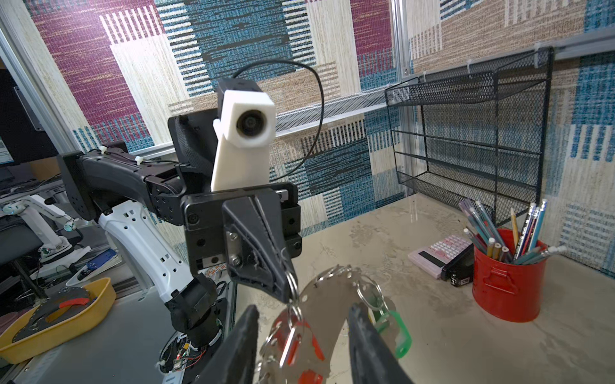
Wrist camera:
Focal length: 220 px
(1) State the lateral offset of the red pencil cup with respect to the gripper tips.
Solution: right by 33.0 centimetres
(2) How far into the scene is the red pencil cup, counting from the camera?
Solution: 34.8 centimetres
